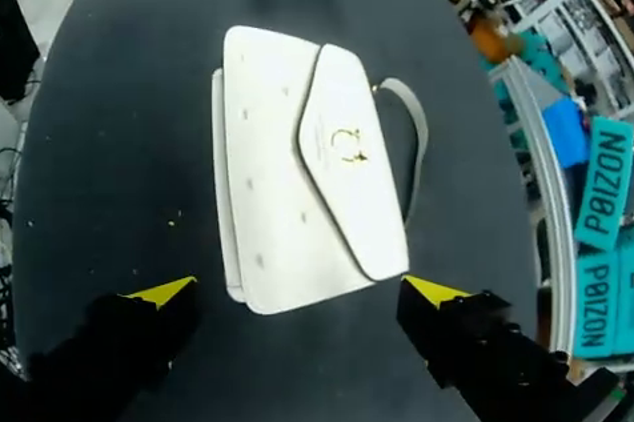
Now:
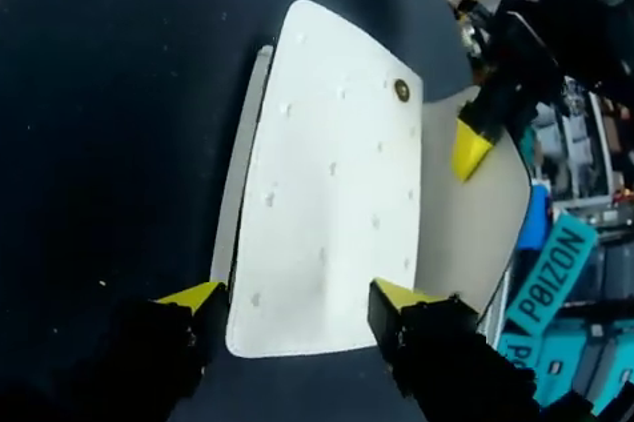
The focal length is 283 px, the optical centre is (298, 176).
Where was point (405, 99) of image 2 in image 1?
moved
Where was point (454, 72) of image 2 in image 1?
[437, 18]
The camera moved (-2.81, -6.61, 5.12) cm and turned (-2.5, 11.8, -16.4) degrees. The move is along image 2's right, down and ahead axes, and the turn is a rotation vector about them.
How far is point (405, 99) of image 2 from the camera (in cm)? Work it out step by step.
Same point in image 1: it moved, so can't triangulate
Depth ≈ 19.3 cm
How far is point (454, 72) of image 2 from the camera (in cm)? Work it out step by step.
Same point in image 1: (437, 18)
Lens distortion: too large to triangulate
Depth ≈ 44.7 cm
